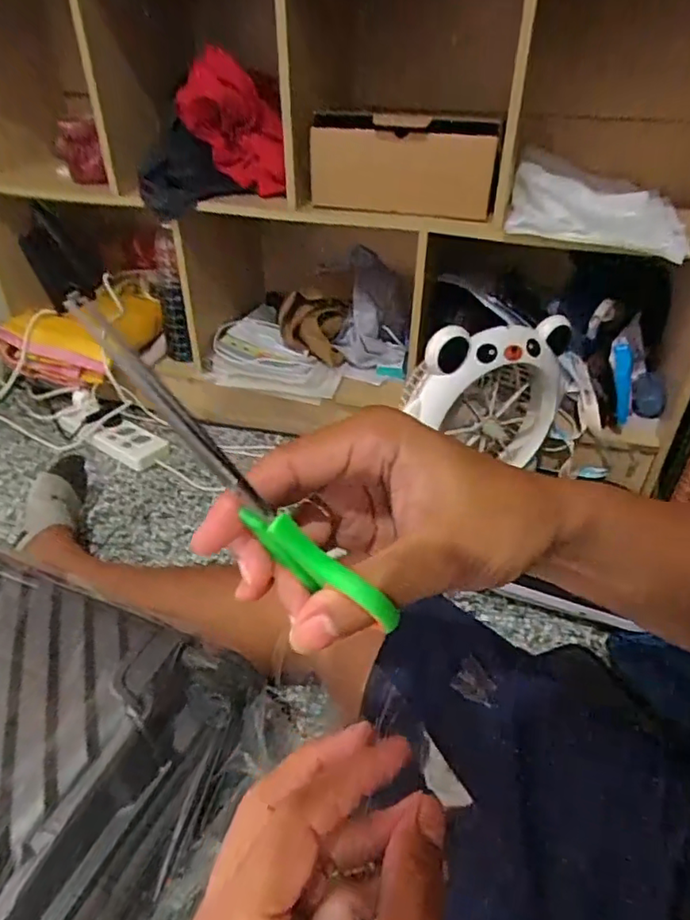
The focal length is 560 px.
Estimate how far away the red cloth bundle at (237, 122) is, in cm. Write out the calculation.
Edges: (191, 66), (285, 192)
Actual size ≈ 24.4 cm
Size in the image = √((285 − 191)² + (192 − 66)²) = 157 px
Distance = focal length × actual size / size in the image = 560 × 24.4 / 157 = 87.0 cm
